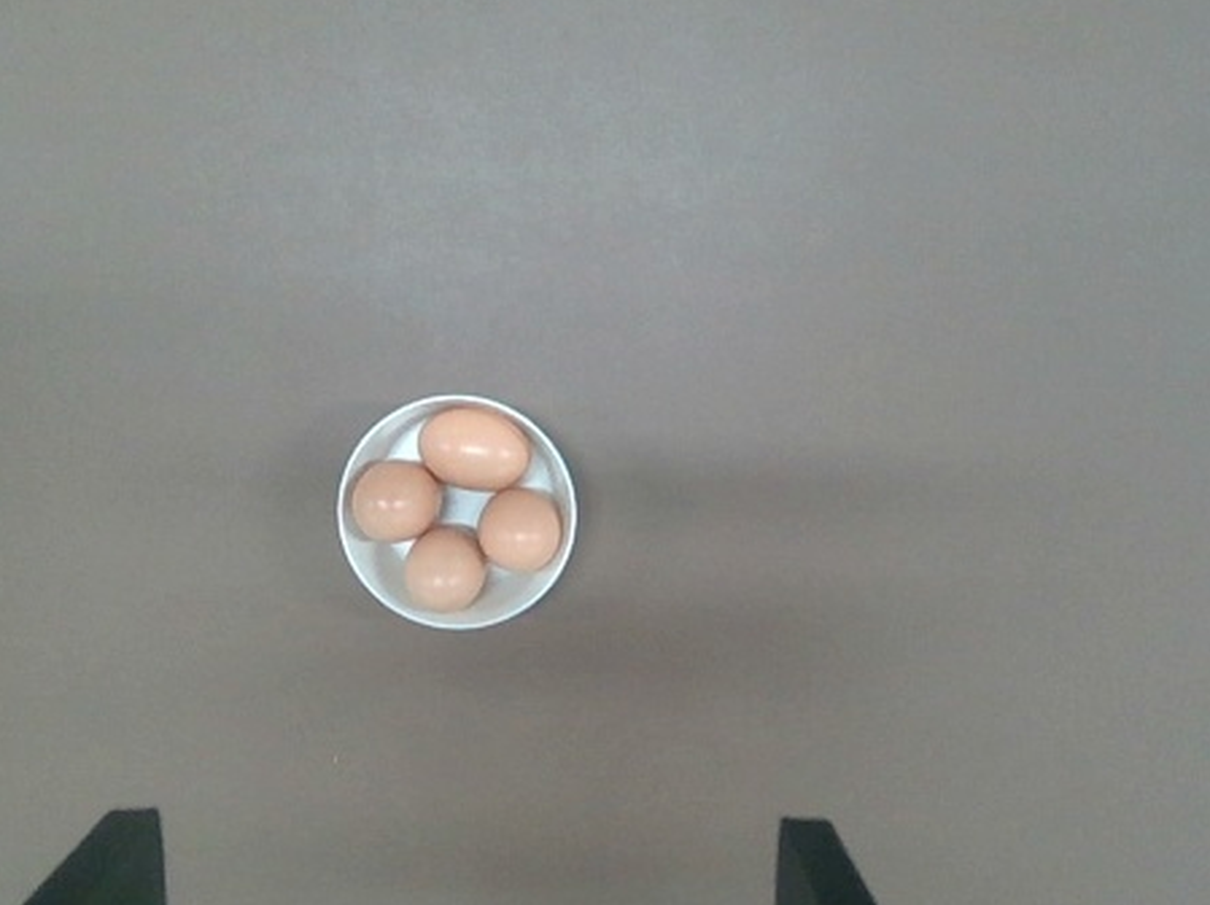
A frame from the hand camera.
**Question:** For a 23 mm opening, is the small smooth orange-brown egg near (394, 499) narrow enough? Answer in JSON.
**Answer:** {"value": false}

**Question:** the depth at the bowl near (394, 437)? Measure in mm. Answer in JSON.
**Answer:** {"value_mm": 545}

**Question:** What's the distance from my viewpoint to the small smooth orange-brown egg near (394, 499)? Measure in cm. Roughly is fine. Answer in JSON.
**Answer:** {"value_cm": 52}

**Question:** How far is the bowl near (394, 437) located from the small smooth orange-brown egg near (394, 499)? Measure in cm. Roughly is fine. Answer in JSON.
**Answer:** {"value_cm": 4}

